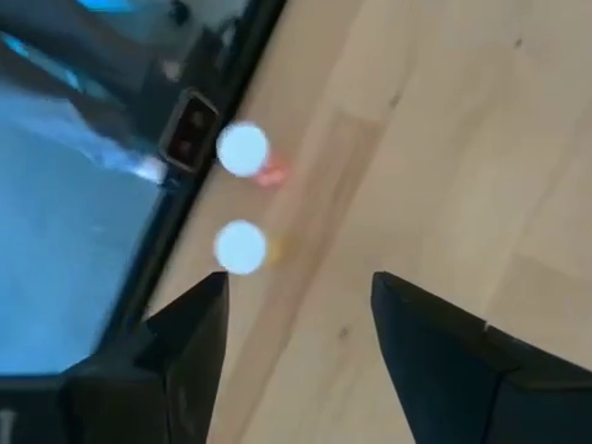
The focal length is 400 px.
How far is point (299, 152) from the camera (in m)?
0.264
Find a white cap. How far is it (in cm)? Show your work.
Pixel: (242, 242)
Edges: (241, 220), (241, 274)
Span in the image = 274 - 220 = 54 px
Actual span ≈ 2.8 cm
Distance from the camera = focal length * actual span / span in the image = 400 * 2.8 / 54 = 20.7 cm
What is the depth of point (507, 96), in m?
0.231
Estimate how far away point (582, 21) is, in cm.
22.3
